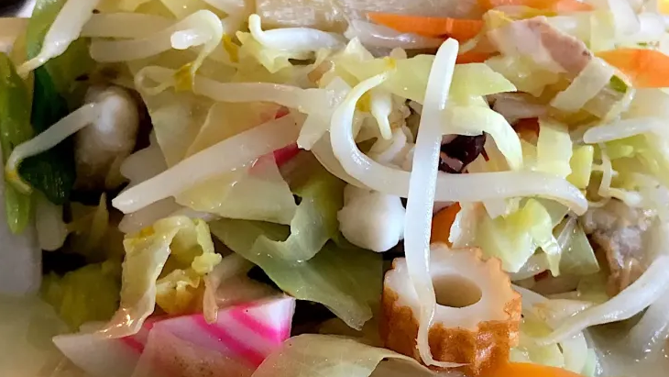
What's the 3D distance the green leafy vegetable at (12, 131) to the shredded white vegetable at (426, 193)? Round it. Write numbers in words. Eight centimetres
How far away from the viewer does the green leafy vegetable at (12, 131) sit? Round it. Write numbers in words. Twenty-four centimetres
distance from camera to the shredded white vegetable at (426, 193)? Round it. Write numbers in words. Twenty-two centimetres
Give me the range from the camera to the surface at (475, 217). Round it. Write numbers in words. Twenty-three centimetres
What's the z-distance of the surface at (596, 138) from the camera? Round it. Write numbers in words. Twenty-four centimetres
